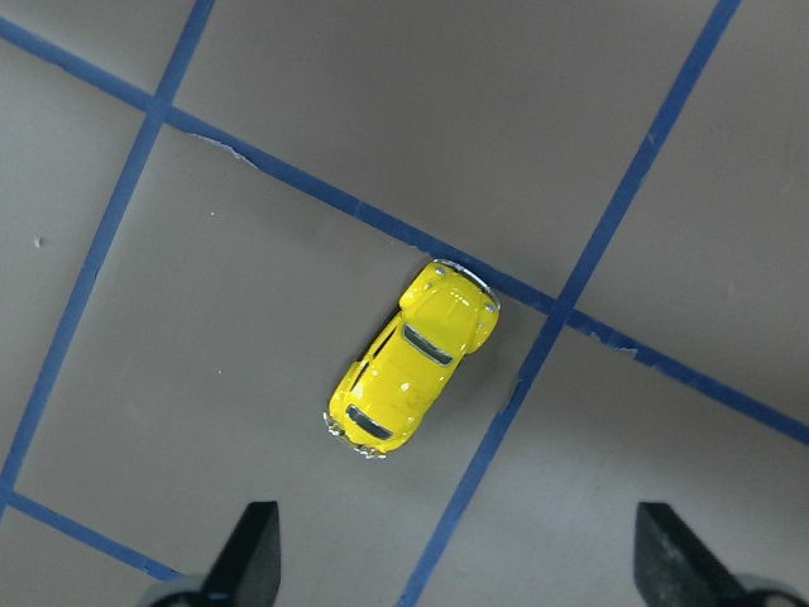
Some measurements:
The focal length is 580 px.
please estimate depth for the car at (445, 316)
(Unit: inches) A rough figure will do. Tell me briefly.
The car at (445, 316) is at a depth of 10 inches.
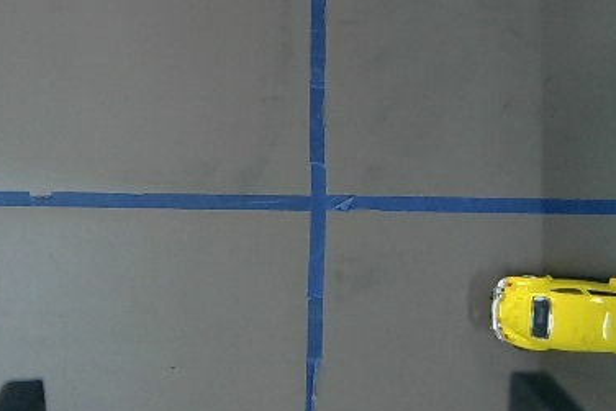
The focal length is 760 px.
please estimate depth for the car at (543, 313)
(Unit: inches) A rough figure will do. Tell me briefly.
The car at (543, 313) is at a depth of 18 inches.
